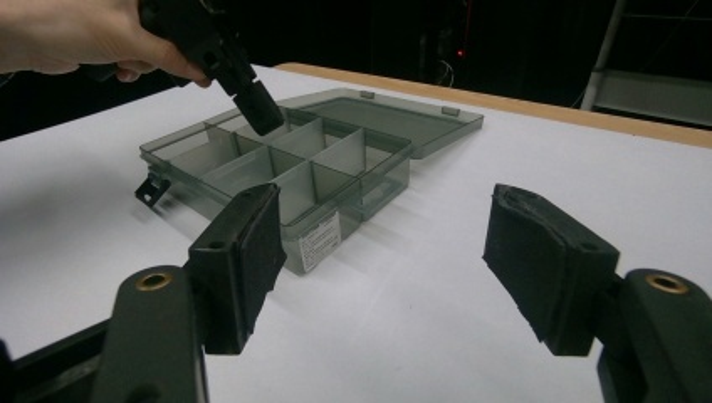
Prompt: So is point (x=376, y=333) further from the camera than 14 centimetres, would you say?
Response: yes

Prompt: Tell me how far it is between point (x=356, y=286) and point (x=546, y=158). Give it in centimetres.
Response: That's roughly 21.8 centimetres.

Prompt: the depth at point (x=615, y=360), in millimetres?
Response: Depth: 65 millimetres.

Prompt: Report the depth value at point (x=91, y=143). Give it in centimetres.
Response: Its depth is about 42.5 centimetres.

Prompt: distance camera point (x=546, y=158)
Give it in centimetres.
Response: Looks like 32.4 centimetres.

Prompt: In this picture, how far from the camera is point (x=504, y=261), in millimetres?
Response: Close to 93 millimetres.

